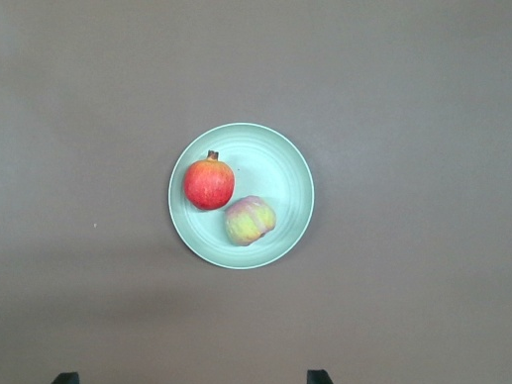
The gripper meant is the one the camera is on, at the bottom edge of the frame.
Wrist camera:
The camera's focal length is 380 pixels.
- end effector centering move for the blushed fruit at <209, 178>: 0 centimetres to the right, 10 centimetres up.
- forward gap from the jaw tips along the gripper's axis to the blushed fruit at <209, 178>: 39 centimetres.
